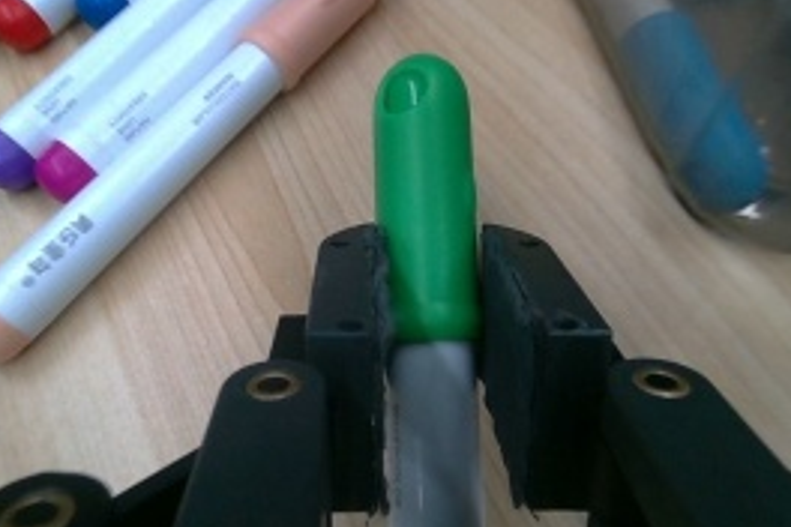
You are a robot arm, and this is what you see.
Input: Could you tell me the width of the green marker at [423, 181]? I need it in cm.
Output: 1.6 cm
